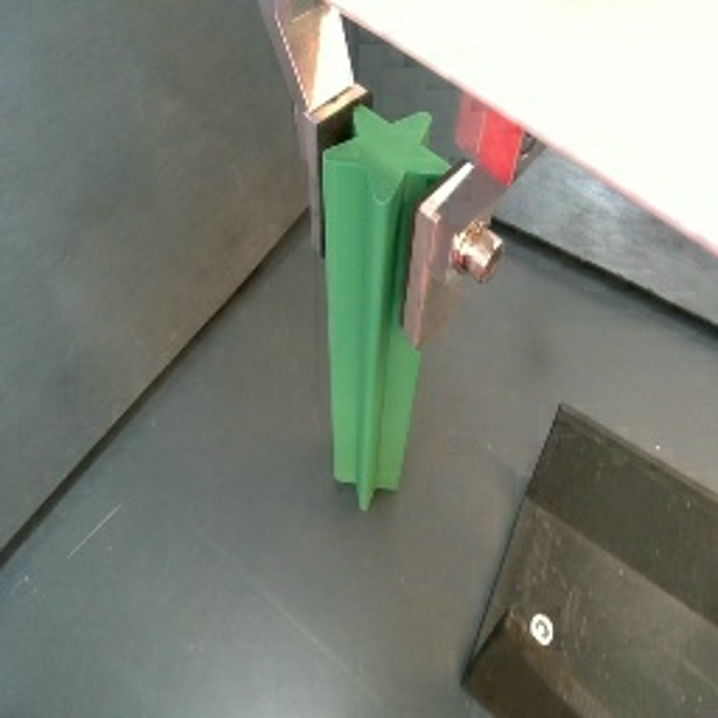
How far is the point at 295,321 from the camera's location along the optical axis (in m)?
0.29

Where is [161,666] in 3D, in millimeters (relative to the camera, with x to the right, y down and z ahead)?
(-86, 103, 197)

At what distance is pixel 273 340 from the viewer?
28.7 cm

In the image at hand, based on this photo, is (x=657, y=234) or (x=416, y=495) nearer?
(x=416, y=495)

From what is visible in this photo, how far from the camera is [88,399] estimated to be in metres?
0.24

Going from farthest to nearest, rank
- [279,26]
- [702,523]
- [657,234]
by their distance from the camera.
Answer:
[657,234], [702,523], [279,26]

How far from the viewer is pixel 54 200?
237 mm

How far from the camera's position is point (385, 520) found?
22.8cm

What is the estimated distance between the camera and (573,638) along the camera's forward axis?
19.3 cm

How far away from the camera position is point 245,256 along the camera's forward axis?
30.5cm

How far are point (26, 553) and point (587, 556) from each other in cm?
28.0

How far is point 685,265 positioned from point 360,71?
0.841 ft

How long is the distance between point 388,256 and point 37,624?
8.34 inches

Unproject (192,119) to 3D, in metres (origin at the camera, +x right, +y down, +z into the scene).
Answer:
(-0.104, -0.119, 0.286)

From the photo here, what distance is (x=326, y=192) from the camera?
0.431 ft

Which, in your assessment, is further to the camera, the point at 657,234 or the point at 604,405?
the point at 657,234

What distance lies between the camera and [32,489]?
224 millimetres

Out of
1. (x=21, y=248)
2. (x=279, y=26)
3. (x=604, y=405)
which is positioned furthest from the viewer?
(x=604, y=405)

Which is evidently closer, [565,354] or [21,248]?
[21,248]

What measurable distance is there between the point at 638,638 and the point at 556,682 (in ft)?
0.28

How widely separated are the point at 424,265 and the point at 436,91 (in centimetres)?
25.8

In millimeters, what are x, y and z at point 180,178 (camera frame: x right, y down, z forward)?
(-108, -88, 279)
